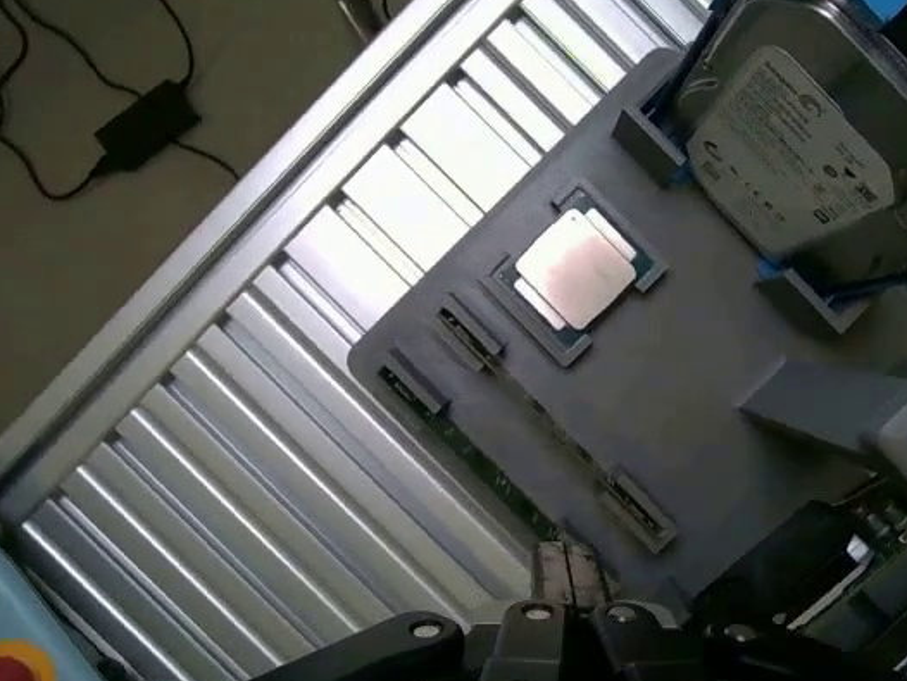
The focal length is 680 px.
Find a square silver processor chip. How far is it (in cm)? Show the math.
Position in the image: (576, 268)
Endpoints: (537, 308), (616, 229)
Apparent size = sqrt((616 - 537)^2 + (308 - 229)^2) = 112 px
Real size ≈ 4.9 cm
Distance from the camera = focal length * real size / apparent size = 680 * 4.9 / 112 = 29.8 cm
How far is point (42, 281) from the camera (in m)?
1.20
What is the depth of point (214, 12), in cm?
115.6
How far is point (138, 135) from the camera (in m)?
1.17
